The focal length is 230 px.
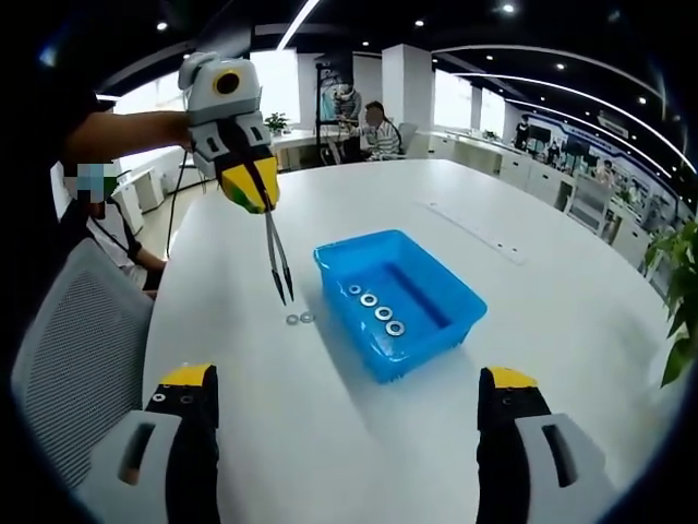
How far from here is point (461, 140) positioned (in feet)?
8.399

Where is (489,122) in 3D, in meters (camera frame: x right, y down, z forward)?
(3.641, -3.780, 4.360)

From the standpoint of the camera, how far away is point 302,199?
0.553 meters

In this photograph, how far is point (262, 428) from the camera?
0.149 metres

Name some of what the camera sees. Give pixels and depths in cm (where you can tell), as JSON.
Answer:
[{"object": "tweezers", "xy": [283, 274]}, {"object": "blue container", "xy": [458, 289], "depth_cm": 21.9}]

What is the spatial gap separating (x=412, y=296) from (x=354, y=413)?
15.7 cm

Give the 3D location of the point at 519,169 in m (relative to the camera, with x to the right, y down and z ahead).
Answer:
(1.780, -1.021, 1.783)

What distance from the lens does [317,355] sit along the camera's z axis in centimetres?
21.4

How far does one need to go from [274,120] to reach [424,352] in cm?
342.1

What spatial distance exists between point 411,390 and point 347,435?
70 millimetres

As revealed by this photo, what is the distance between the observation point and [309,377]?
0.636 ft

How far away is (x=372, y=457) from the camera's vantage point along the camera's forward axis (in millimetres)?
133

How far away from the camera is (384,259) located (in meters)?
0.318

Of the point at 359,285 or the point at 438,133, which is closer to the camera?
the point at 359,285

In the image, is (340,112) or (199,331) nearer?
(199,331)

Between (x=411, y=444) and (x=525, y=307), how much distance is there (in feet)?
0.786

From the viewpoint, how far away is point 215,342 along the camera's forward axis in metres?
0.218

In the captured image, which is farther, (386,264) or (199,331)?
(386,264)
